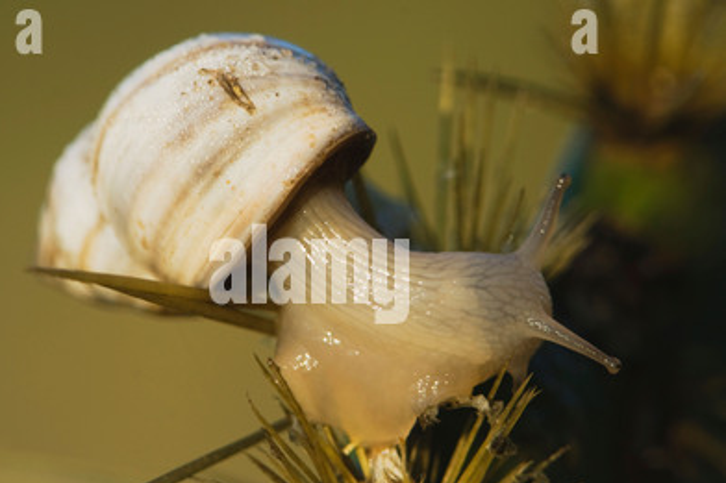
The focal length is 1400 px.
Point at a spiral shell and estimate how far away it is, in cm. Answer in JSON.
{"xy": [195, 156], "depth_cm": 7.8}
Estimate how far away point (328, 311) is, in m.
0.081
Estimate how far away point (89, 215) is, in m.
0.089
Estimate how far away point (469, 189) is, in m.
0.082
